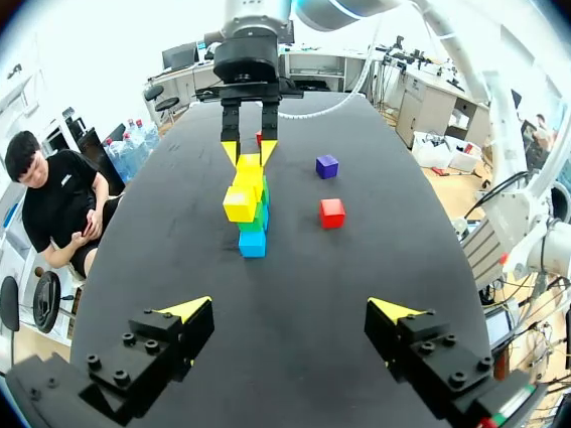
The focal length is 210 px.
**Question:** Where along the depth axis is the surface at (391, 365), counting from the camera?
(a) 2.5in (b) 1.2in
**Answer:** (a) 2.5in

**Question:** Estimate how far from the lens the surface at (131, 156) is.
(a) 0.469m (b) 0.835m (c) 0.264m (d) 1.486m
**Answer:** (d) 1.486m

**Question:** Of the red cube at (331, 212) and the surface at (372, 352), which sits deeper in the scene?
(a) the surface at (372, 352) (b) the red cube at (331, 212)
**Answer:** (b) the red cube at (331, 212)

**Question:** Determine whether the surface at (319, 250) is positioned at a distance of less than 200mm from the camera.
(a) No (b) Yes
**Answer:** (a) No

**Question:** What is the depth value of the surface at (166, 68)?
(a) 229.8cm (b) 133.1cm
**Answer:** (a) 229.8cm

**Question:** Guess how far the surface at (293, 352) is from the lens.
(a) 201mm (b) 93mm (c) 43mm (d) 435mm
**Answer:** (a) 201mm

